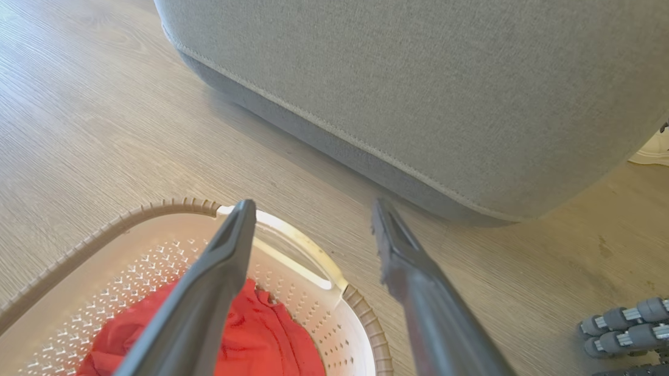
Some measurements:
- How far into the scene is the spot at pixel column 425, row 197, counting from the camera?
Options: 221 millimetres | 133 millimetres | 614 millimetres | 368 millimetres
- 368 millimetres
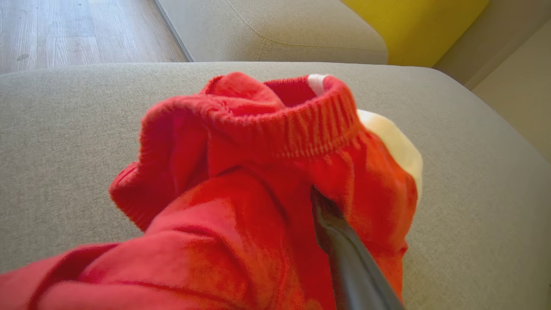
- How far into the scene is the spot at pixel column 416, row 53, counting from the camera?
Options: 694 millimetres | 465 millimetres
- 694 millimetres
